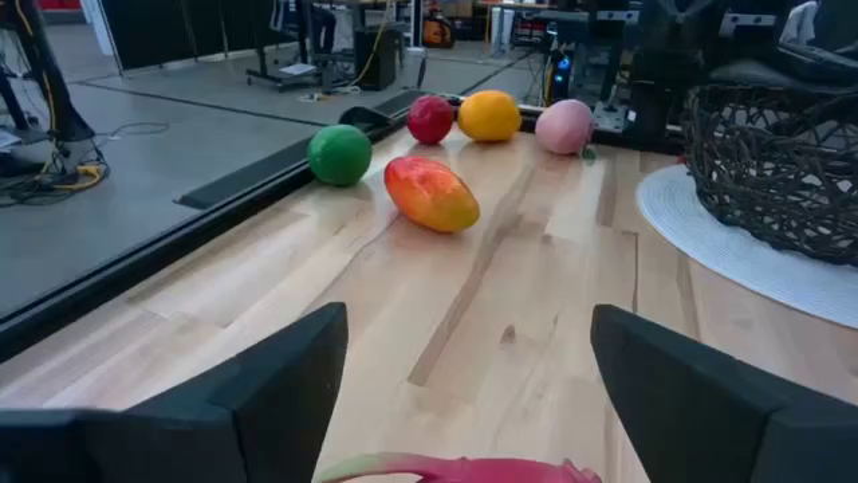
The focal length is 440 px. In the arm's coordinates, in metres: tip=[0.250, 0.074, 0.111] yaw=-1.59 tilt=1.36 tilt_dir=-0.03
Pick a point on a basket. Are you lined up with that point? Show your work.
Basket: at (770, 136)
Going straight down, the gripper lands: below the image
Error right in the image ≈ 0.288 m
Error up in the image ≈ 0.290 m
Image right, in the arm's axes = (cos(yaw), sin(yaw)) = (cos(-1.59), sin(-1.59)) = (-0.019, -1.000)
Image up, in the arm's axes = (-sin(yaw), cos(yaw)) = (1.000, -0.019)
Move = error right · image right + error up · image up = 0.288 · (-0.019, -1.000) + 0.290 · (1.000, -0.019) = (0.285, -0.294) m
Goal = tip + move = (0.250, 0.074) + (0.285, -0.294) = (0.535, -0.220) m
Length of the move = √(0.285² + (-0.294)²) = 0.409 m
Lined up (within 0.02 m)? 0.409 ≥ 0.02, so no
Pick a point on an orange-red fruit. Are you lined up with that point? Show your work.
Orange-red fruit: at (431, 193)
Going straight down, the gripper lands: below the image
Error right in the image ≈ -0.008 m
Error up in the image ≈ 0.281 m
Image right, in the arm's axes = (cos(yaw), sin(yaw)) = (cos(-1.59), sin(-1.59)) = (-0.019, -1.000)
Image up, in the arm's axes = (-sin(yaw), cos(yaw)) = (1.000, -0.019)
Move = error right · image right + error up · image up = -0.008 · (-0.019, -1.000) + 0.281 · (1.000, -0.019) = (0.281, 0.003) m
Goal = tip + move = (0.250, 0.074) + (0.281, 0.003) = (0.531, 0.077) m
Length of the move = √(0.281² + 0.003²) = 0.281 m
Lined up (within 0.02 m)? 0.281 ≥ 0.02, so no
